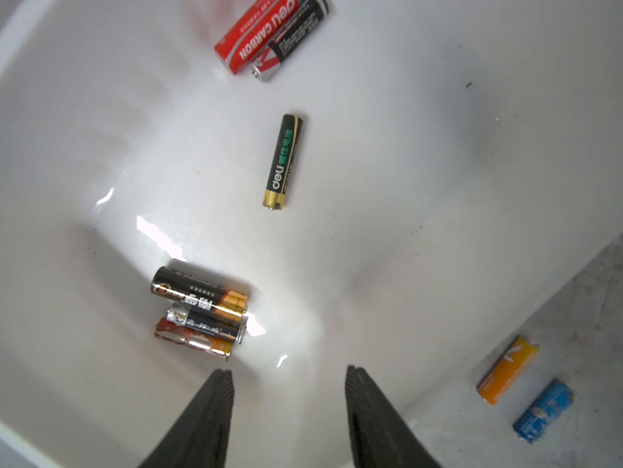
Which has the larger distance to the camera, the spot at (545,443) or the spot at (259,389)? the spot at (545,443)
